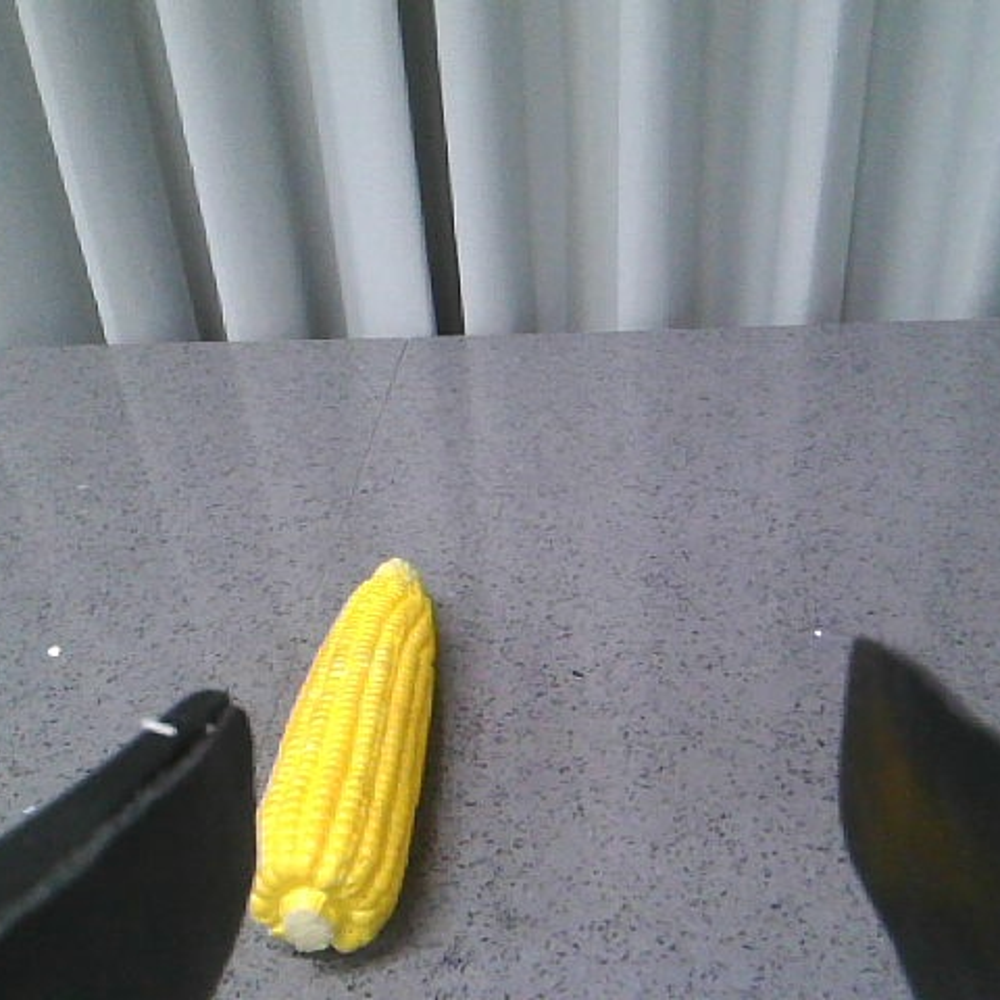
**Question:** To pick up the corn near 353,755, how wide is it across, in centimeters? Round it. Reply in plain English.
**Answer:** The real-world width of the corn near 353,755 is close to 5 centimeters.

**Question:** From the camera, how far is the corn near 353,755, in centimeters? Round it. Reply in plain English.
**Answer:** The camera is separated from the corn near 353,755 by 34 centimeters.

